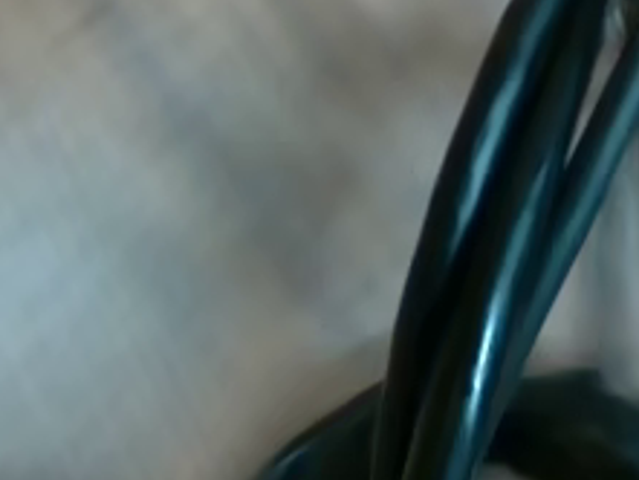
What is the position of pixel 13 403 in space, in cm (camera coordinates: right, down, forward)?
(-4.9, 2.6, 15.7)

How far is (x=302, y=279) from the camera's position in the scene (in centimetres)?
16.0

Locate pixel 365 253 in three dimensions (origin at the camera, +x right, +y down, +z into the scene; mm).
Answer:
(8, 2, 161)

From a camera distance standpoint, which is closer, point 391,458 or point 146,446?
point 391,458

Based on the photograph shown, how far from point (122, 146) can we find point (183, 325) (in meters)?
0.031

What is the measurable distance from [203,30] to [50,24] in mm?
25

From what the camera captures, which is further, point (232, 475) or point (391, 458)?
point (232, 475)

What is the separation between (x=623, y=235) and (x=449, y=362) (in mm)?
98

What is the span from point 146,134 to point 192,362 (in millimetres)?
39

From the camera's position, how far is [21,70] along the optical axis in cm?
15.8

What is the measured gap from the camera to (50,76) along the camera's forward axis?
0.519ft

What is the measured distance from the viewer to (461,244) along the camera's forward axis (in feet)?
0.265

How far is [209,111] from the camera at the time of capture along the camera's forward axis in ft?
0.524

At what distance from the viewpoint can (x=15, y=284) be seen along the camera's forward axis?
0.516 ft

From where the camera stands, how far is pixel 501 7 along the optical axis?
16.3 centimetres

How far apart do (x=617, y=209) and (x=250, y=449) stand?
0.250 ft

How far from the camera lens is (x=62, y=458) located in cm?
15.7

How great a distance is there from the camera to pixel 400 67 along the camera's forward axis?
0.531 ft

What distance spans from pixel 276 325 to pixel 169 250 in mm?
22

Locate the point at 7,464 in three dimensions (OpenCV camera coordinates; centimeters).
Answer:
(-5.0, 3.6, 15.7)
